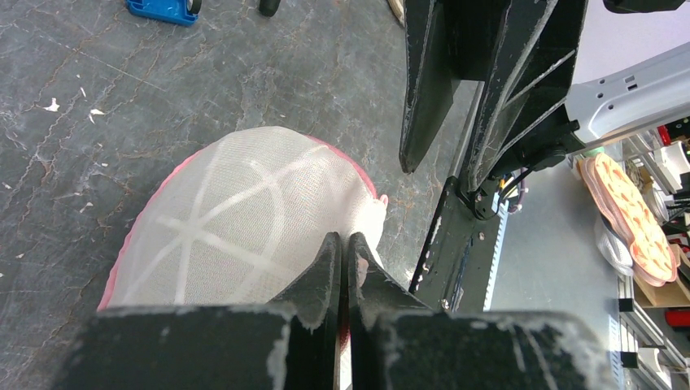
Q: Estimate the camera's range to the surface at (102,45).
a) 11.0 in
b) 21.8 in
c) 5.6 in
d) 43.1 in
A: a)
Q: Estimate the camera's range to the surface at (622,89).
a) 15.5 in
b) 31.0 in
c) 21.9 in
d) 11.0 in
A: a)
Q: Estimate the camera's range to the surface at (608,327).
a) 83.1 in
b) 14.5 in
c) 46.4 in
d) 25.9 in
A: d)
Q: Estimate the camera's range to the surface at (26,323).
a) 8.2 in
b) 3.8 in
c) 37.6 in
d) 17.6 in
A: a)
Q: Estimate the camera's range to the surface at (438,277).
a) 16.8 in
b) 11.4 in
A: a)
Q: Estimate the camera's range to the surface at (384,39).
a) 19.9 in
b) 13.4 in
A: a)
